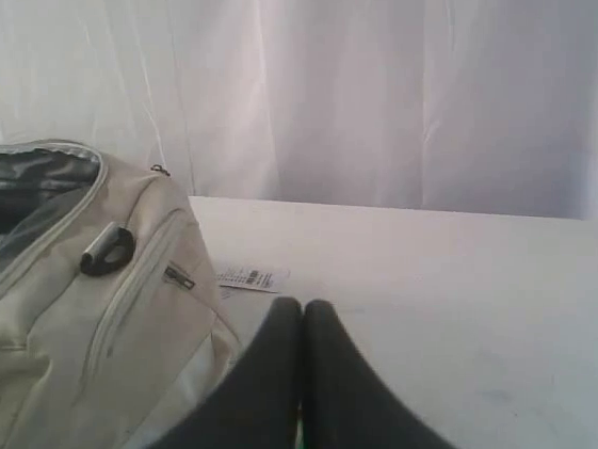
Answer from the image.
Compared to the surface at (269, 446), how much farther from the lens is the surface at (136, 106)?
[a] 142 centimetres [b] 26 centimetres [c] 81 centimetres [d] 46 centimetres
c

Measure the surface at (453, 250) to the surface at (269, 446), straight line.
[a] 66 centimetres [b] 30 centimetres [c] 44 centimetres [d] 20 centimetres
a

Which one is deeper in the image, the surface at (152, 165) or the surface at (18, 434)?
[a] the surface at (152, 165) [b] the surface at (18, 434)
a

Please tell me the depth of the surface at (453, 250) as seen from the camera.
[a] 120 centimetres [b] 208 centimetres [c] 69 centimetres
c

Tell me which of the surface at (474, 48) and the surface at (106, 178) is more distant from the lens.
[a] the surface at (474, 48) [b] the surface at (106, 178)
a

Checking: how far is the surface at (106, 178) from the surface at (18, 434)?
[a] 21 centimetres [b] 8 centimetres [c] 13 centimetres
a

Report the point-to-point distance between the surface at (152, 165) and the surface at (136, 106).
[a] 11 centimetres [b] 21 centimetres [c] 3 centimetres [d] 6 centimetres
a

